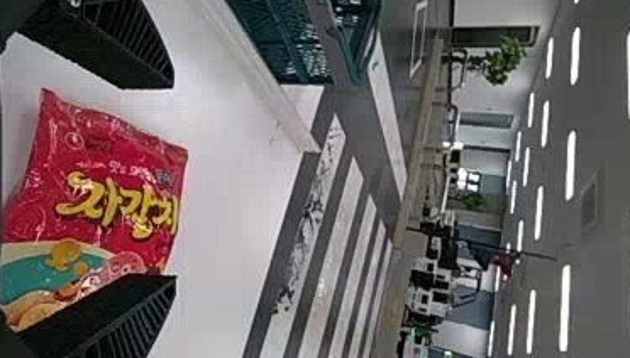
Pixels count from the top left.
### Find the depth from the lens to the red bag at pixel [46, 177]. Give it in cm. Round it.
~30 centimetres

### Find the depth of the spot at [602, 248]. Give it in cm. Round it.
~448 centimetres

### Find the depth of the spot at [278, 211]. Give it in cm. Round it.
~74 centimetres

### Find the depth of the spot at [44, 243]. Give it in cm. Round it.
~30 centimetres

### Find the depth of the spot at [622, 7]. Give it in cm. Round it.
~518 centimetres

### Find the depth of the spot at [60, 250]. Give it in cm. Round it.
~30 centimetres

